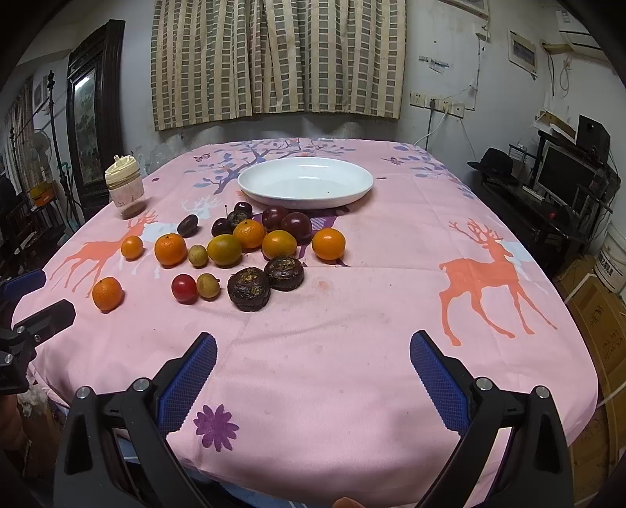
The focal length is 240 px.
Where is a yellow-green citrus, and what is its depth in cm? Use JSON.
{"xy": [224, 249], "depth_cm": 26.2}
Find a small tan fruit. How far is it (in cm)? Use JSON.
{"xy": [207, 286], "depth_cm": 22.9}
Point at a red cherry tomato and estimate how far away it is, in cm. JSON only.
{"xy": [184, 288], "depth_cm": 22.0}
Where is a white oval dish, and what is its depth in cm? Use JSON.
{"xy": [305, 182], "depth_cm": 47.3}
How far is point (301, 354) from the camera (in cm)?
18.2
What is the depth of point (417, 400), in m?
0.14
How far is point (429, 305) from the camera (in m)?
0.22
